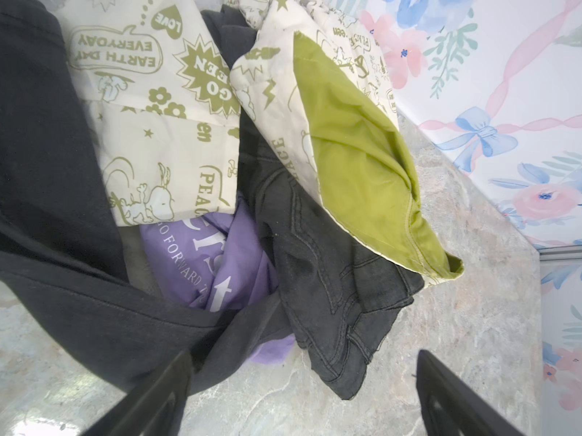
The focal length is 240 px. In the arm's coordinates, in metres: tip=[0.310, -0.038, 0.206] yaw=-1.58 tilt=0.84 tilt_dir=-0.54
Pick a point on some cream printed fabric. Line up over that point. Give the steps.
Cream printed fabric: pixel (148, 68)
Where the gripper would land: (220, 320)
Offset right in the picture ≈ -0.076 m
Offset up in the picture ≈ 0.192 m
Picture right, in the arm's axes = (cos(yaw), sin(yaw)) = (cos(-1.58), sin(-1.58)) = (-0.009, -1.000)
Picture up, in the arm's axes = (-sin(yaw), cos(yaw)) = (1.000, -0.009)
Move = offset right × picture right + offset up × picture up = -0.076 × (-0.009, -1.000) + 0.192 × (1.000, -0.009) = (0.193, 0.074) m
New position = tip + move = (0.310, -0.038) + (0.193, 0.074) = (0.503, 0.036) m
Length of the move = √(0.193² + 0.074²) = 0.207 m
Lined up before the move (within 0.02 m)? 0.207 ≥ 0.02, so no
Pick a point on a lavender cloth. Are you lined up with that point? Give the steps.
Lavender cloth: pixel (214, 270)
Where the gripper would land: (220, 320)
Offset right in the picture ≈ -0.005 m
Offset up in the picture ≈ 0.043 m
Picture right, in the arm's axes = (cos(yaw), sin(yaw)) = (cos(-1.58), sin(-1.58)) = (-0.009, -1.000)
Picture up, in the arm's axes = (-sin(yaw), cos(yaw)) = (1.000, -0.009)
Move = offset right × picture right + offset up × picture up = -0.005 × (-0.009, -1.000) + 0.043 × (1.000, -0.009) = (0.043, 0.005) m
New position = tip + move = (0.310, -0.038) + (0.043, 0.005) = (0.353, -0.033) m
Length of the move = √(0.043² + 0.005²) = 0.043 m
Lined up (within 0.02 m)? 0.043 ≥ 0.02, so no
